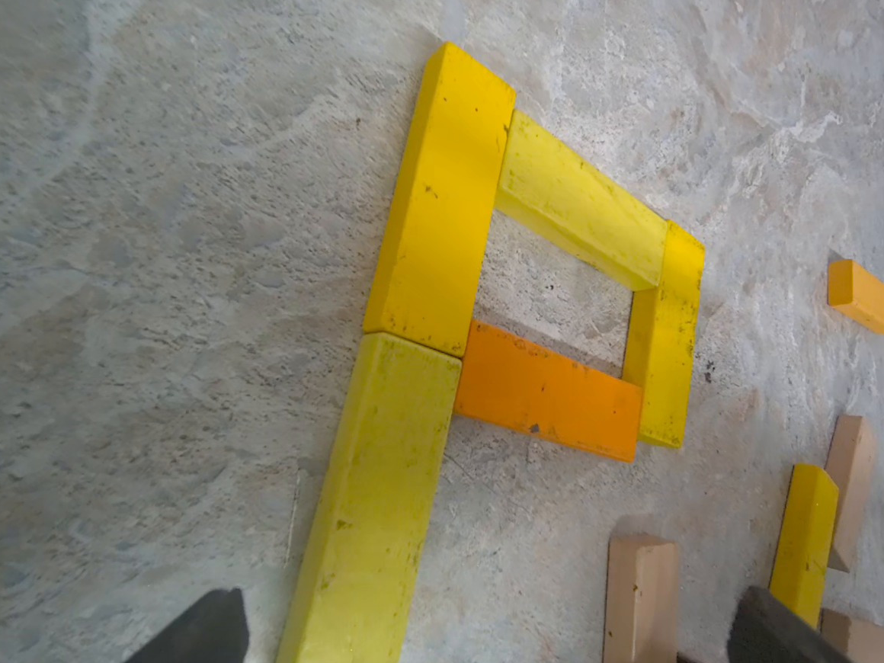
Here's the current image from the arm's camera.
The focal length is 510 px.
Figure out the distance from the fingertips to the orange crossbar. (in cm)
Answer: 8.1 cm.
